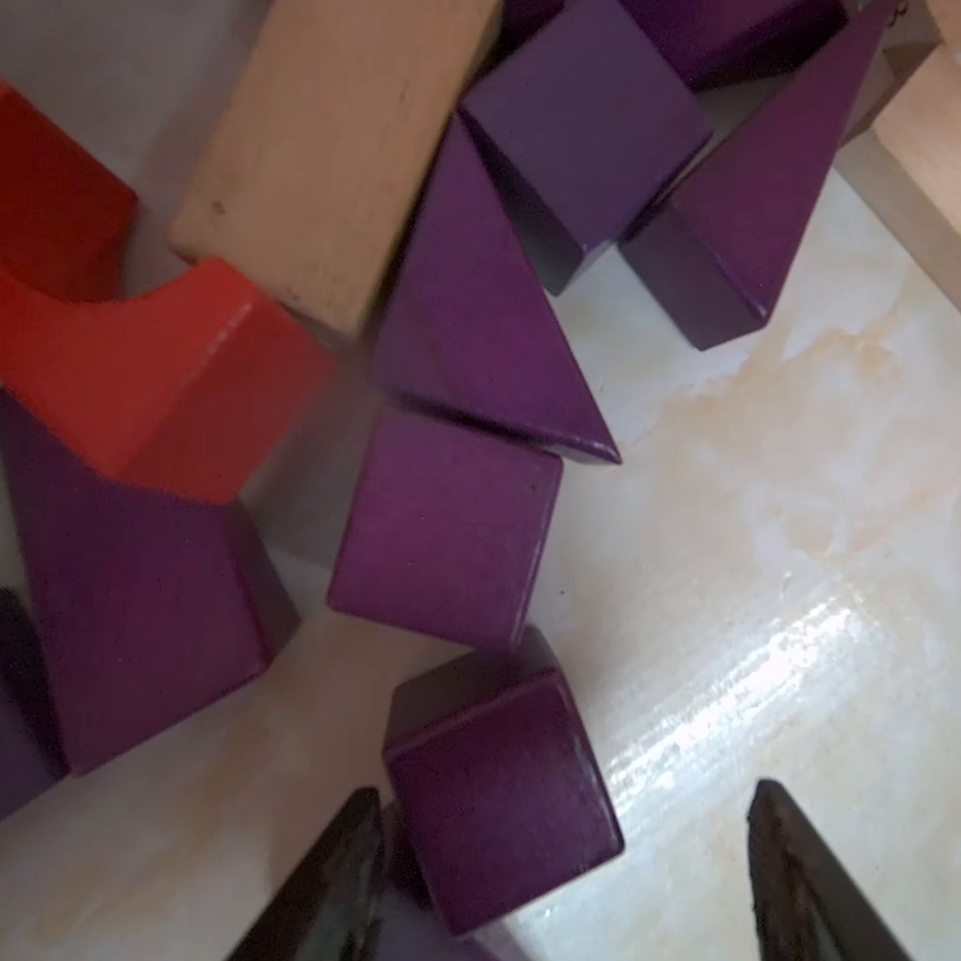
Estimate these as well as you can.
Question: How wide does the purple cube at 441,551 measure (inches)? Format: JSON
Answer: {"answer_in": 1.1}

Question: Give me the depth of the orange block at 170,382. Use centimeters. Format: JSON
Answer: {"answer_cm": 8.2}

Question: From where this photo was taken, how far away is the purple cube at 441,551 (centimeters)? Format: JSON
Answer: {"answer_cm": 9.9}

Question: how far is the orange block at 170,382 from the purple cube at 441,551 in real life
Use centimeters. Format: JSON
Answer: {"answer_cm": 4.1}

